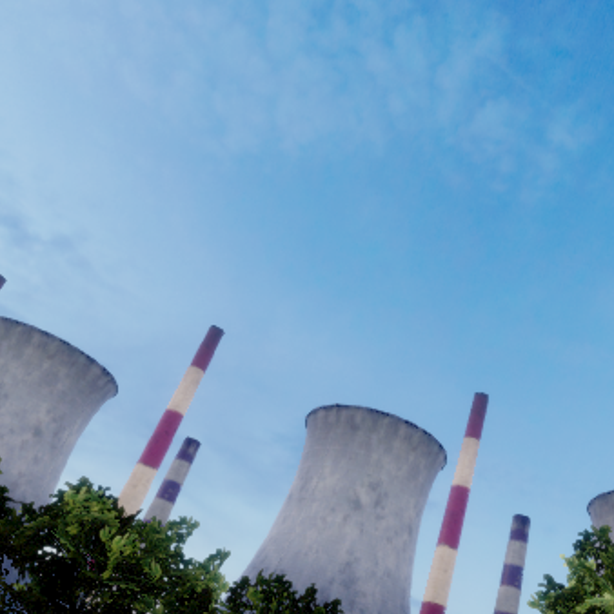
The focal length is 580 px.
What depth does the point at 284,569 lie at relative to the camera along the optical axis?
73725 mm

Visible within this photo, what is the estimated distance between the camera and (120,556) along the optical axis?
1741cm

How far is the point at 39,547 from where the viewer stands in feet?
59.0

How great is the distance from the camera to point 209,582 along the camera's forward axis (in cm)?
1924

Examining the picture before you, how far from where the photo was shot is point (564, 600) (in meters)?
12.8

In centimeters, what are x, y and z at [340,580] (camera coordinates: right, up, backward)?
(442, -3694, -7115)

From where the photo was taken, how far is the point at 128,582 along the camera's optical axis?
17.9 m

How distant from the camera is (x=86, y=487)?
1837 centimetres

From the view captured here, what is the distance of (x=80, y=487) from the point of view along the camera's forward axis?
18.8 meters

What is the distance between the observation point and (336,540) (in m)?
75.4

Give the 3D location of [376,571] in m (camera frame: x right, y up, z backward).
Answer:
(9.52, -37.17, -73.45)

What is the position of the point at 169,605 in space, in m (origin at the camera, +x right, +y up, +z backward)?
(-4.03, -9.21, -16.91)
